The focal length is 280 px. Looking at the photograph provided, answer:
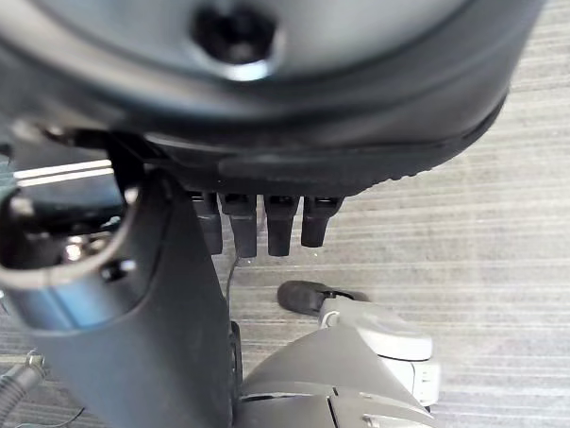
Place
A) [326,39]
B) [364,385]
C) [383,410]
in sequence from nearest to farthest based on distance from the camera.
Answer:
[326,39], [383,410], [364,385]

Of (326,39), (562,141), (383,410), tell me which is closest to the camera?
(326,39)

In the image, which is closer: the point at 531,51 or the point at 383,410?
the point at 383,410

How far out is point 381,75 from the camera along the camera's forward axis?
0.050 metres

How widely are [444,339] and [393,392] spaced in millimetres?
448

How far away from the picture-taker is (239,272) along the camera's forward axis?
25.21 inches

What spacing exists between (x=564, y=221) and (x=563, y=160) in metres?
0.108

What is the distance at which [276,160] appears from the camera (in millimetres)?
62

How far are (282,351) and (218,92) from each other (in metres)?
0.218

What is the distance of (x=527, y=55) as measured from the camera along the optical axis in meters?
0.536

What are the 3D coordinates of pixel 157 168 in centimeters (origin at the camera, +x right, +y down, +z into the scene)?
(-2.8, -1.0, 6.2)

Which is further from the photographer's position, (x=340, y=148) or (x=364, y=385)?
(x=364, y=385)

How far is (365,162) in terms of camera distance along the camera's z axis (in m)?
0.068

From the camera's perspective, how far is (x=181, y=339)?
0.207 ft

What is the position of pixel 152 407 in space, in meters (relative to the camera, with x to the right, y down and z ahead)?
(-0.031, 0.045, 0.064)

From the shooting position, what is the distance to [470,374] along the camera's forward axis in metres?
0.523

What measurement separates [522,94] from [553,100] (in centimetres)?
5.1

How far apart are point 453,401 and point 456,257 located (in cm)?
26.5

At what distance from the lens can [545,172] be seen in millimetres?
515

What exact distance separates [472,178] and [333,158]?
23.10 inches

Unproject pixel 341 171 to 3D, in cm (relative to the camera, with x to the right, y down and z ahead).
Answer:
(1.4, -1.0, 7.1)

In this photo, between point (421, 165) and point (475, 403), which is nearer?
point (421, 165)

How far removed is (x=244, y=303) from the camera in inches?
24.81
